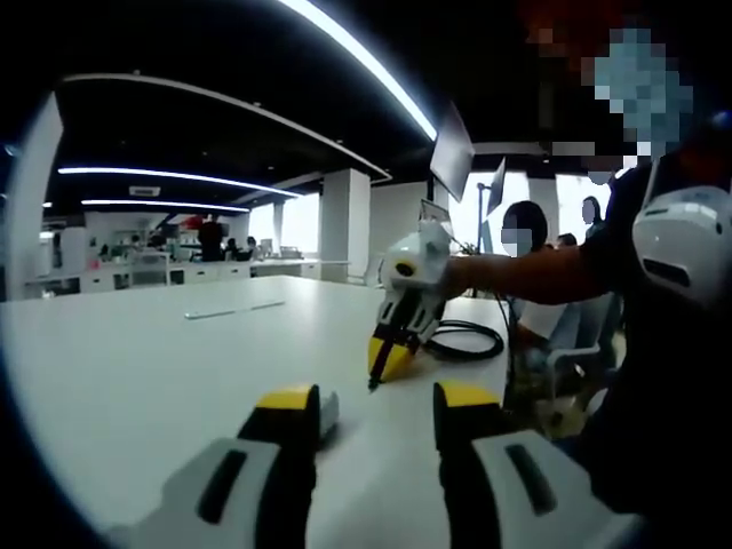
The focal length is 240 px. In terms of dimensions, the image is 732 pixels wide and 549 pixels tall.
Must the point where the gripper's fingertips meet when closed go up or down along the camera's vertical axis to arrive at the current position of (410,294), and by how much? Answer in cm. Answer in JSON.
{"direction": "up", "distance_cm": 2.4}

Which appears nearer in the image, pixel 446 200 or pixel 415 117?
pixel 415 117

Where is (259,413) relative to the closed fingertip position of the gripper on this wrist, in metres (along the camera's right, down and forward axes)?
(-0.040, 0.002, -0.051)

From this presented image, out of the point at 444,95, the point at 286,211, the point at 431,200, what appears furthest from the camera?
the point at 286,211

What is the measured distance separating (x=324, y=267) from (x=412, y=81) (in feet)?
10.260

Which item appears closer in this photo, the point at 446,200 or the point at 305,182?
the point at 446,200

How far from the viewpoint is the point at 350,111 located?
275.2 centimetres

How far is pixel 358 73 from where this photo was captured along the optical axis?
1957 millimetres

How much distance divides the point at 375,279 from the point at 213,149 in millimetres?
3536

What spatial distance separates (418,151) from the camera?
400.3cm

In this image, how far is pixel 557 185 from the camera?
3.512m

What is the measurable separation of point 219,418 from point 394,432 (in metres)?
0.159

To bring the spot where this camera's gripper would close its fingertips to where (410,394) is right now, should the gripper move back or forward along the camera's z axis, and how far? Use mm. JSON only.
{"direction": "forward", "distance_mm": 116}

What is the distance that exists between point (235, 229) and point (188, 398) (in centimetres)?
773.5

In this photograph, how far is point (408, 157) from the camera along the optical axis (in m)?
4.278

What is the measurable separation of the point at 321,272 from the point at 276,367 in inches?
149.27

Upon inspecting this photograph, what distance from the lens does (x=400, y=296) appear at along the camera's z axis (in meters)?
0.329

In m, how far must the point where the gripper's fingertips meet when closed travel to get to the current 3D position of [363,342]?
0.280

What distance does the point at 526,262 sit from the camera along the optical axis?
32.4cm

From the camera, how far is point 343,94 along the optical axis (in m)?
2.346

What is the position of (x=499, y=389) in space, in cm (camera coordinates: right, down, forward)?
(14.9, 13.4, 23.3)

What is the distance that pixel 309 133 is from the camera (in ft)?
9.876

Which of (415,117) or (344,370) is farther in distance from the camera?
(415,117)

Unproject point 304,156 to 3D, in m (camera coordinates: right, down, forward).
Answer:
(-1.247, -2.199, 3.966)

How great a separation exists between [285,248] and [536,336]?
4498mm

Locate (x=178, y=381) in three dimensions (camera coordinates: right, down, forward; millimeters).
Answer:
(-226, 124, 194)

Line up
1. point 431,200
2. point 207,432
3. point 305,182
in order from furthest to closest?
1. point 305,182
2. point 431,200
3. point 207,432
